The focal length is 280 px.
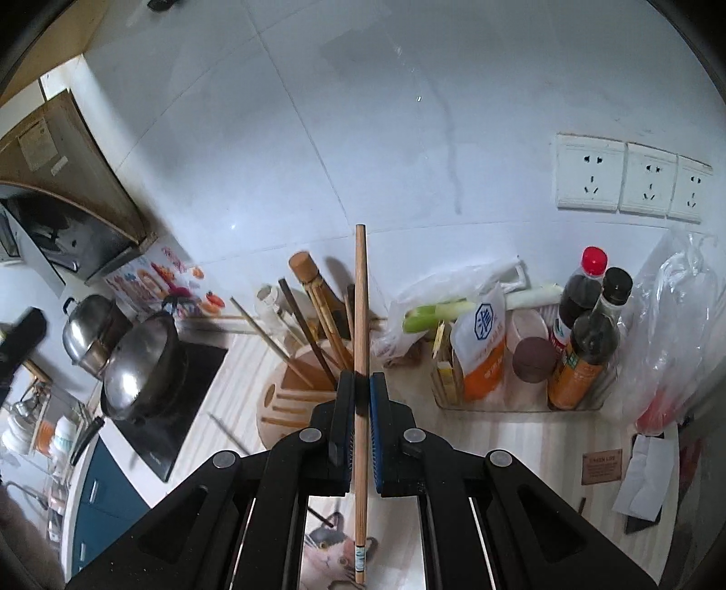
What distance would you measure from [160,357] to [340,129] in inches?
23.33

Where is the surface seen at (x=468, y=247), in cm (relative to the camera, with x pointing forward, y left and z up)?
(34.0, -13.4, 7.8)

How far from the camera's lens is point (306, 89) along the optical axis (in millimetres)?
227

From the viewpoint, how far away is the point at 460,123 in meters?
0.222

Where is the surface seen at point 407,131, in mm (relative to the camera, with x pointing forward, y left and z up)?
(246, -44, 181)

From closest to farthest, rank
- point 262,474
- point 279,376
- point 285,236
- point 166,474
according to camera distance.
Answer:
point 262,474 → point 279,376 → point 285,236 → point 166,474

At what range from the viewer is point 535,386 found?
1.076 ft

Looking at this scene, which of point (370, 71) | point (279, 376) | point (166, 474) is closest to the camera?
point (370, 71)

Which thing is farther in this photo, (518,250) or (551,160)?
(518,250)

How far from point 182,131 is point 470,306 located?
478mm

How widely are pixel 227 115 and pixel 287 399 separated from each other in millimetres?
351

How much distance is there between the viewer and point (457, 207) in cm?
30.1

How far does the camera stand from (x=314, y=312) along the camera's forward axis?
551 millimetres

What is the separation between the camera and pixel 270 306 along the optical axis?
0.450 meters

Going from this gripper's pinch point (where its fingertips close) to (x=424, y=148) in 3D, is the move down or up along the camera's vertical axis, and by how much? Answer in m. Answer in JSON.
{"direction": "up", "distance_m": 0.203}

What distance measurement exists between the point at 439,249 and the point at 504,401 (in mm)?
238

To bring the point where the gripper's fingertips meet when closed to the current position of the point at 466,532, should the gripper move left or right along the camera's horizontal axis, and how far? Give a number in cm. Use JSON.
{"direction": "right", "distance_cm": 2.2}

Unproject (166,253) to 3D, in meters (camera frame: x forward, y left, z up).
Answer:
(0.544, 0.471, 0.131)

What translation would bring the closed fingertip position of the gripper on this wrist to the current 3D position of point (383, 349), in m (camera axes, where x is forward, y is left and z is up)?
(0.356, -0.033, -0.034)

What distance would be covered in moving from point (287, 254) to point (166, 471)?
59.9cm

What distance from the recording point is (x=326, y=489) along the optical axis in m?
0.067

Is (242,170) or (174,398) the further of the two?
(174,398)

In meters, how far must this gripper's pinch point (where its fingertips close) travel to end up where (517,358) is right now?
0.253

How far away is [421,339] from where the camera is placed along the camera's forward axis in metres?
0.493

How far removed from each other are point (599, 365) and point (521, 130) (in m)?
0.257

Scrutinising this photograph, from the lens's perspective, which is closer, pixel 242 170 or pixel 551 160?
pixel 551 160

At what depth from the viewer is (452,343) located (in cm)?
27.6
